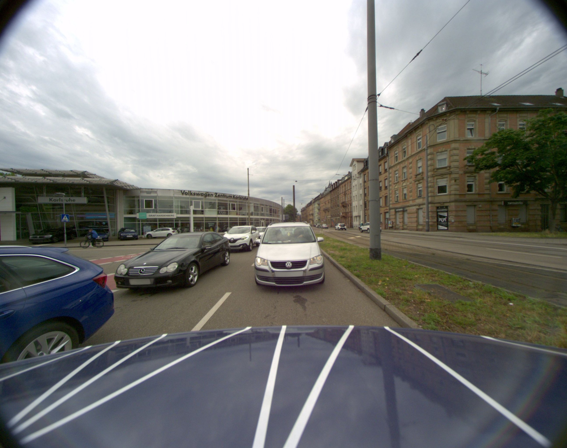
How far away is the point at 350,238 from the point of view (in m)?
20.0

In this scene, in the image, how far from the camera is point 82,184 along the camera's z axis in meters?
24.1

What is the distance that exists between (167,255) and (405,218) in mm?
36348

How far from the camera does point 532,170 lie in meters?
16.4

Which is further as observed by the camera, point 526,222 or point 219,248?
point 526,222

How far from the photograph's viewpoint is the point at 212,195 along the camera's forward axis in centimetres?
3350

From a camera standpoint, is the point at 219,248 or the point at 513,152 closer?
the point at 219,248

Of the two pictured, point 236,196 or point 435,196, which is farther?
point 236,196

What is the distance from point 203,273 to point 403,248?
11.7 metres

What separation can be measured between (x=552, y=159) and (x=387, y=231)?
1972cm

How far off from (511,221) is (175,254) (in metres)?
37.2

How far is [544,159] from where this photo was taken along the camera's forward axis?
1595 centimetres

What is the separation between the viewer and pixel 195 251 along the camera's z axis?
6.64m

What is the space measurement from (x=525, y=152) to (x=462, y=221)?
34.4ft

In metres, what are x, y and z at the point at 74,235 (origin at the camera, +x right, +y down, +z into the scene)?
(-26.42, 1.19, 25.08)

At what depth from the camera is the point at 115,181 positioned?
23756 mm

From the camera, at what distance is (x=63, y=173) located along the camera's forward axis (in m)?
30.2

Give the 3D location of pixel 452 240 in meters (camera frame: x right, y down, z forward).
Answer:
(14.84, 1.24, 17.63)

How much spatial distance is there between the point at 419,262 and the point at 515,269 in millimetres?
2735

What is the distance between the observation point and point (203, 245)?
6.79m

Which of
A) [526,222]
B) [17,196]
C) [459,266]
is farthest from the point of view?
[526,222]

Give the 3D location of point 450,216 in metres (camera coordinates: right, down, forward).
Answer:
(21.16, -1.30, 25.46)

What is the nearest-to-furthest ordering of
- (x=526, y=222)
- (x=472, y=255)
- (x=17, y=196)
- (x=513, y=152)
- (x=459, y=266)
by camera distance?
1. (x=459, y=266)
2. (x=472, y=255)
3. (x=513, y=152)
4. (x=17, y=196)
5. (x=526, y=222)
